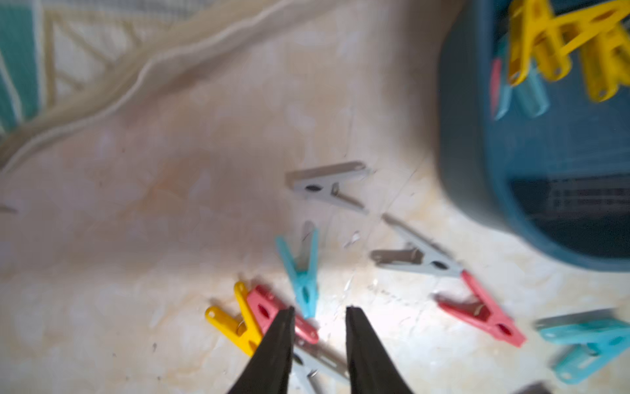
Q: For the yellow clothespin near [243, 333] to end up at the teal clothespin near [578, 364], does it shift right or left?
A: Right.
Q: Gripper needs to line up with the grey clothespin near [423, 259]. Right or left?
A: Right.
Q: With the teal clothespin near [578, 364] as the fixed target, is the grey clothespin near [423, 259] moved down or up in the image?
A: Down.
